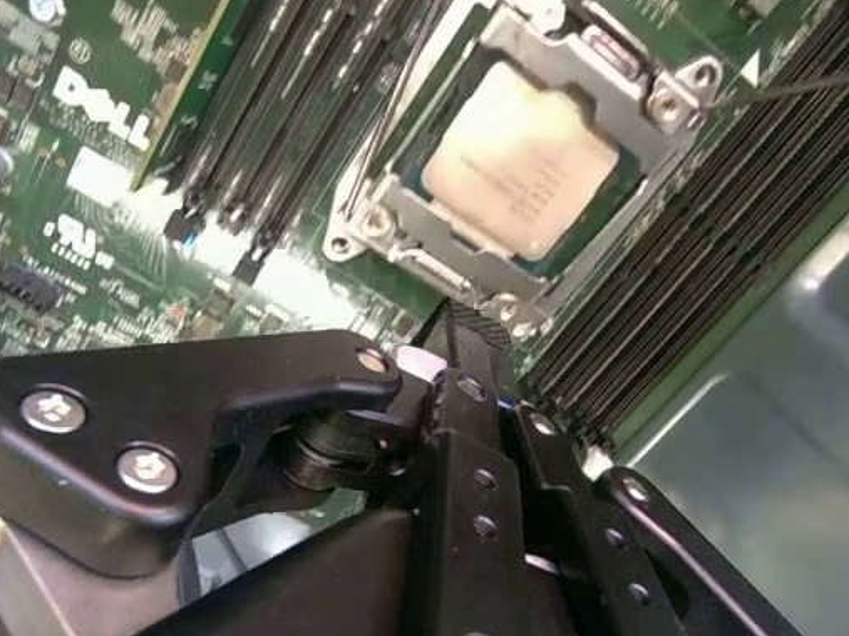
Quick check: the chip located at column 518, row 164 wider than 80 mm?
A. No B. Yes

A

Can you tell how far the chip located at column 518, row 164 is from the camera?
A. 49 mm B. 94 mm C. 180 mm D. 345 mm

C

